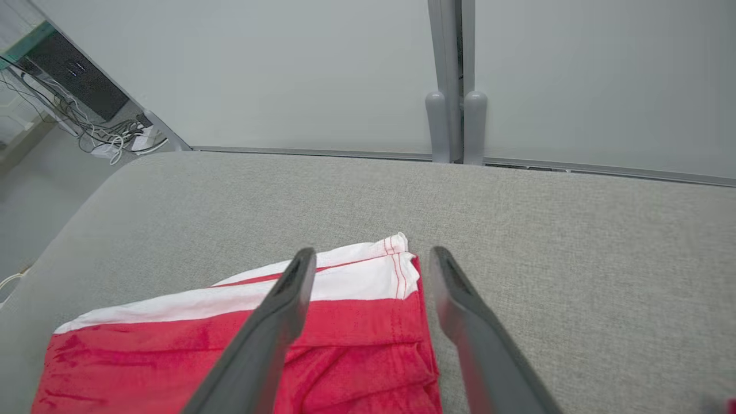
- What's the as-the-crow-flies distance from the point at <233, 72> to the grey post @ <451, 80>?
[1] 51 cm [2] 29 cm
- 1
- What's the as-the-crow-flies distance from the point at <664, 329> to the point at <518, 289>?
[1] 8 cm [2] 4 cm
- 1
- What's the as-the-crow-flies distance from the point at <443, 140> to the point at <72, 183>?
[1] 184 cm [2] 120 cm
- 1
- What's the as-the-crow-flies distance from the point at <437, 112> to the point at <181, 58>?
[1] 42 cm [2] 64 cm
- 2
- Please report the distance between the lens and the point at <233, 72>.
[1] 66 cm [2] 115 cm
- 1
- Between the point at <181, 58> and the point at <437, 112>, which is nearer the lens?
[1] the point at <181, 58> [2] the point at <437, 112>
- 2
